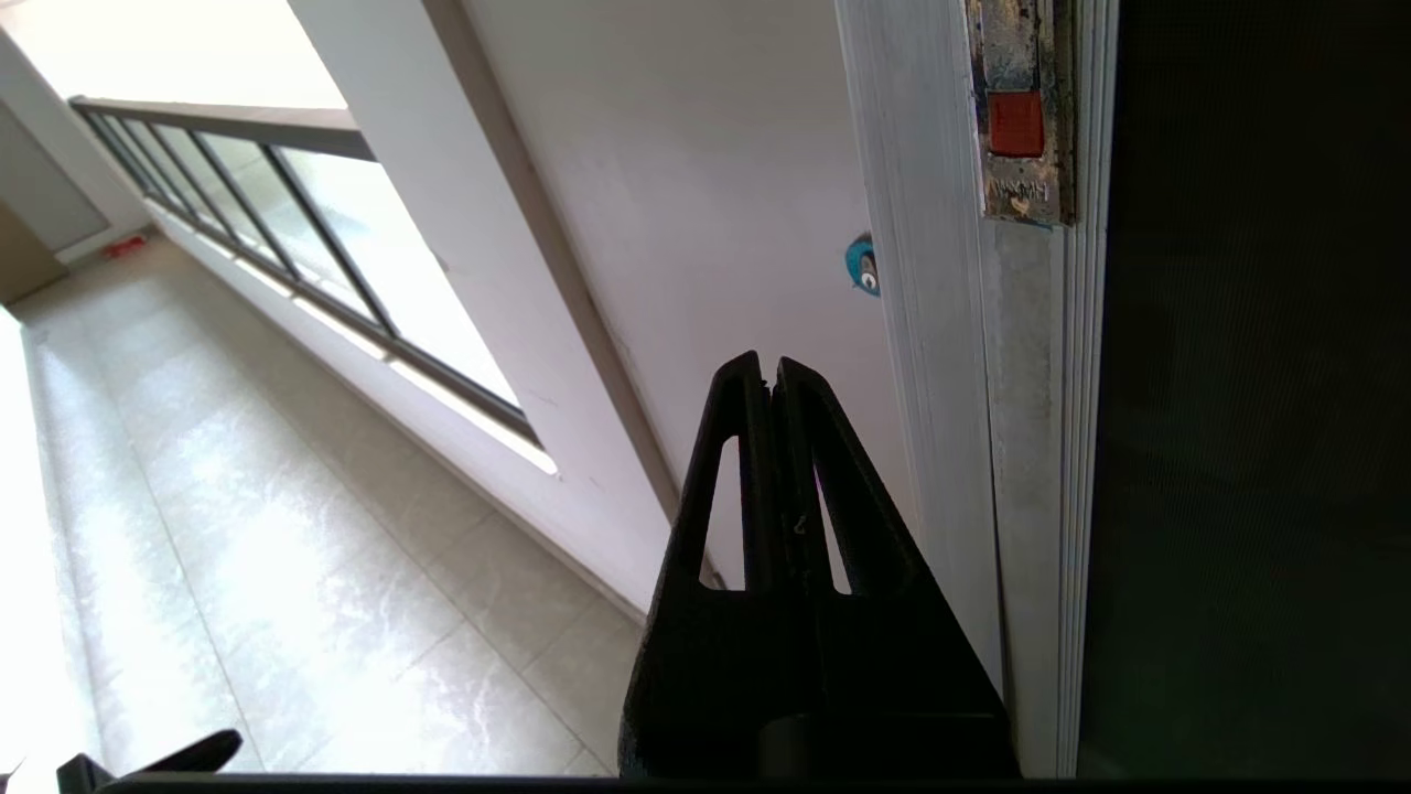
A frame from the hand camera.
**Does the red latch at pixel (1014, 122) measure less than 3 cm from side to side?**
Yep

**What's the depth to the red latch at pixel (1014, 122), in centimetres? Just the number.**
17.5

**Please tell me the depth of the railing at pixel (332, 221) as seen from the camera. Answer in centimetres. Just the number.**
189.6

